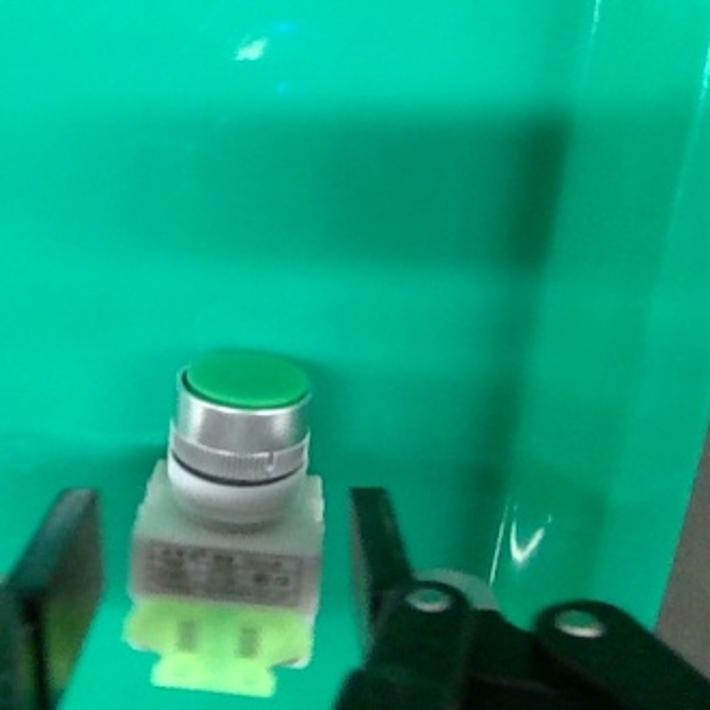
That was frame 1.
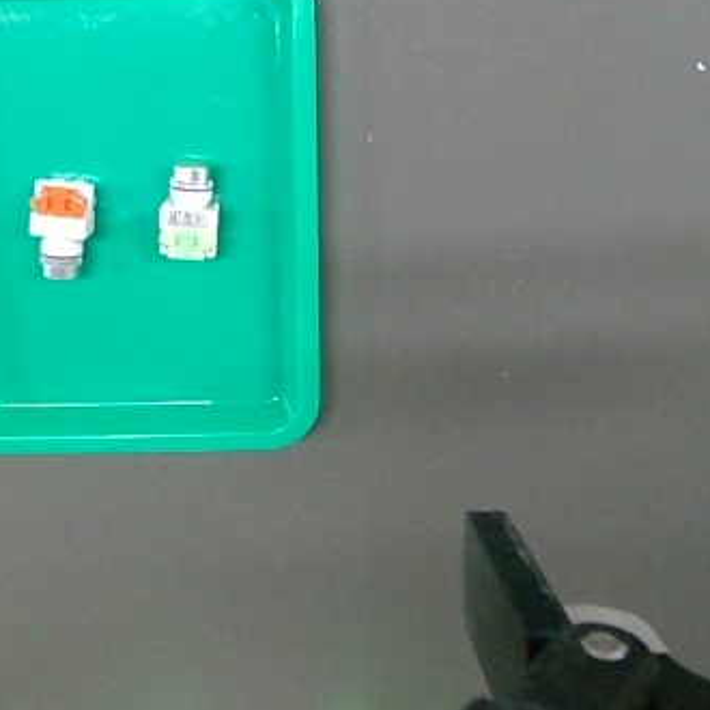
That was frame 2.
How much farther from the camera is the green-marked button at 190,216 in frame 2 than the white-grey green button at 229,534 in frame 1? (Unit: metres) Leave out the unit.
0.389
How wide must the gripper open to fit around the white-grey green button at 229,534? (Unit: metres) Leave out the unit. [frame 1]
0.036
